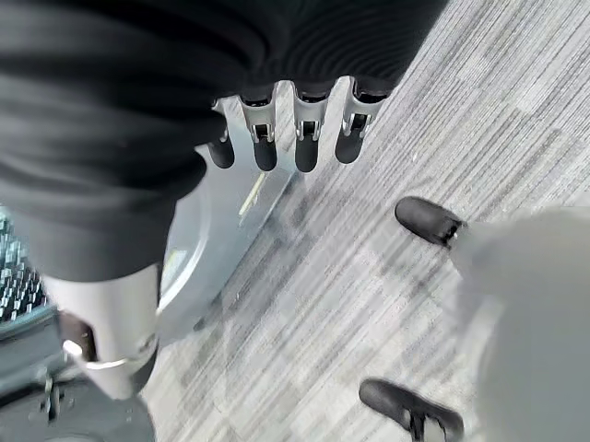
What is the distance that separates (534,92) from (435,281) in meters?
0.377

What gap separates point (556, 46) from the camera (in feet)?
1.627

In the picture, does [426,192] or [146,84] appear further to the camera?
[426,192]

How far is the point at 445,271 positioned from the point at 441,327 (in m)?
0.111

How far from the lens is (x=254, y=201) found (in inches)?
22.31

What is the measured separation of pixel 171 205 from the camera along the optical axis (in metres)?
0.062

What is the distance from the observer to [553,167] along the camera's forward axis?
504mm

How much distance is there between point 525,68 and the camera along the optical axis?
1.689ft

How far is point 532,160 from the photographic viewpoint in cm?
51.5

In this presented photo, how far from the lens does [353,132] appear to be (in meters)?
0.144

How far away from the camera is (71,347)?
6.9cm

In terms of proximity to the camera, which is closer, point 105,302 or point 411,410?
point 105,302

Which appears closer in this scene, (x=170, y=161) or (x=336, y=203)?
(x=170, y=161)

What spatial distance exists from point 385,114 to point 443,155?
0.463 ft

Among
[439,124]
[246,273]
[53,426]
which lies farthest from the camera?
[246,273]

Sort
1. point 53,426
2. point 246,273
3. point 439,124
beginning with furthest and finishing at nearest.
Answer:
point 246,273 > point 439,124 > point 53,426

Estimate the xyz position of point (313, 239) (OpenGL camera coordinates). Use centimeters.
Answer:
(7.7, -1.1, -67.2)

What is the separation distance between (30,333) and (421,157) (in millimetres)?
685

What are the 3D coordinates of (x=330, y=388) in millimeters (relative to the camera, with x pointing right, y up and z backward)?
(114, -352, -670)

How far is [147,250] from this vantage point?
6.3 centimetres

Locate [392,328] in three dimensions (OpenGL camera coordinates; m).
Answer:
(0.233, -0.195, -0.611)

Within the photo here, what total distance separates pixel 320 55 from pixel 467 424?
0.726 meters

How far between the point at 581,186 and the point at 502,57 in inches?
10.45
